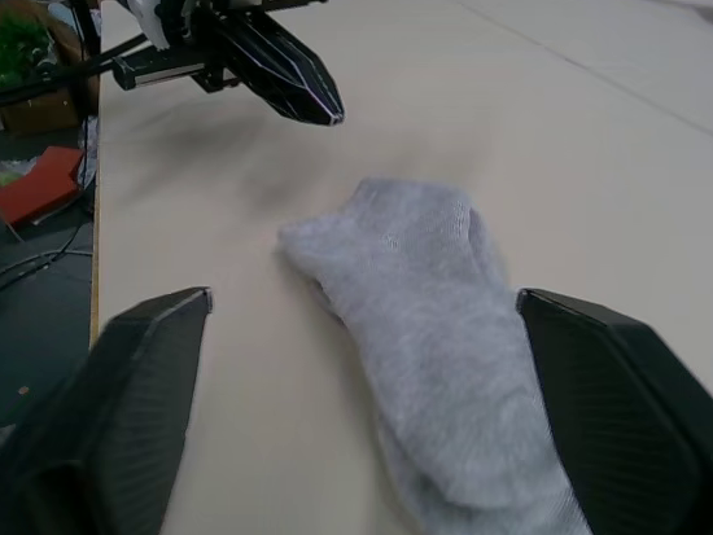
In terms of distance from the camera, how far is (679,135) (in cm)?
33.4

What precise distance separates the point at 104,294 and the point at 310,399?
0.118 m

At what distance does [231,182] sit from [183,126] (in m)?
0.089

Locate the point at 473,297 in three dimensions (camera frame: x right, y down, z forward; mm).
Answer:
(45, 11, 200)

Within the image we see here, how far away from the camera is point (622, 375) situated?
2.67 inches

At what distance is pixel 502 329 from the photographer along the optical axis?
18.5 cm

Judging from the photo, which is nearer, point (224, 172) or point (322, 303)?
point (322, 303)

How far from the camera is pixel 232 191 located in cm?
29.5

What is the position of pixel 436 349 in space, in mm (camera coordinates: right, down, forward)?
(28, 29, 181)

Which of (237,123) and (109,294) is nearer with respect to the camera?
(109,294)

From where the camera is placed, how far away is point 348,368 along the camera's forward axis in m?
0.196

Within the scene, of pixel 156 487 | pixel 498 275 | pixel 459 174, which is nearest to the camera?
pixel 156 487

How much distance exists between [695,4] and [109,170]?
59.7cm

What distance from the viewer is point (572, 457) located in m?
0.080

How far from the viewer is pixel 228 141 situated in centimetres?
34.0

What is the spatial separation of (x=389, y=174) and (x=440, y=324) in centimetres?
13.6

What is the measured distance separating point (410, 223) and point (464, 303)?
0.053 m

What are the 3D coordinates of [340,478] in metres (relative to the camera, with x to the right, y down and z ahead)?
(-0.005, 0.068, 0.165)

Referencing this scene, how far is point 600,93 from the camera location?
0.383 metres

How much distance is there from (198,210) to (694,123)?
326 mm

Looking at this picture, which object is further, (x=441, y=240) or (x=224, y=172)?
(x=224, y=172)

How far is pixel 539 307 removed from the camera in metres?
0.096

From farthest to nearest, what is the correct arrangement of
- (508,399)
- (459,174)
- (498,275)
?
(459,174) > (498,275) > (508,399)
